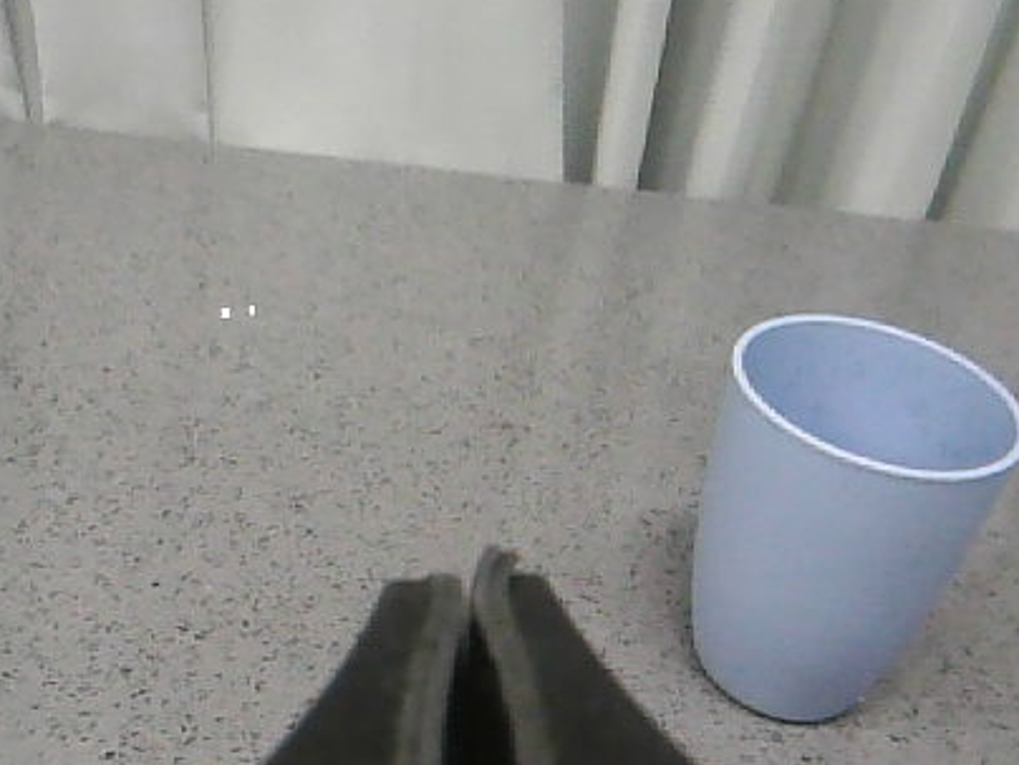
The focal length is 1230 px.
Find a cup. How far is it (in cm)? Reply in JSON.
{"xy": [795, 571], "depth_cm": 33.2}
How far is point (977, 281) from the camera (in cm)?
65.2
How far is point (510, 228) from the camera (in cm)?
63.2
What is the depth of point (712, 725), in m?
0.369
